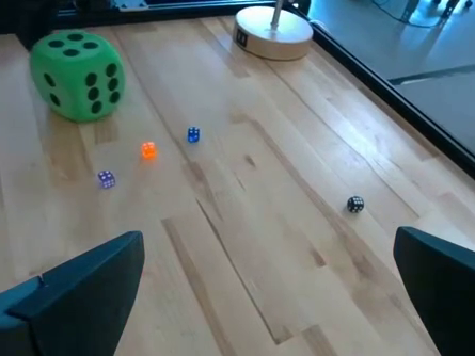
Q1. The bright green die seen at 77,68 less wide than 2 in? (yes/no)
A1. no

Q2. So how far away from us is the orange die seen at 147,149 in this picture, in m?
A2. 0.396 m

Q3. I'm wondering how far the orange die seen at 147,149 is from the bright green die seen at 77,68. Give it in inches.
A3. 4.4 in

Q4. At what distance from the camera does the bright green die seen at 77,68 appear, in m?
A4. 0.369 m

